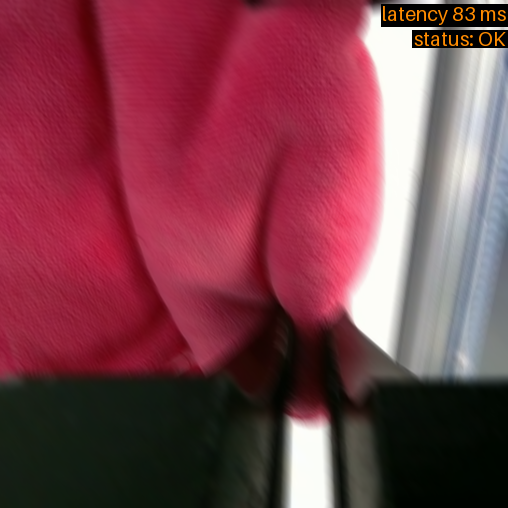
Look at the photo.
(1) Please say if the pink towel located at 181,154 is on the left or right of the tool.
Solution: left
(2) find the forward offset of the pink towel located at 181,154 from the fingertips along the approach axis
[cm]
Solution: 0.6 centimeters
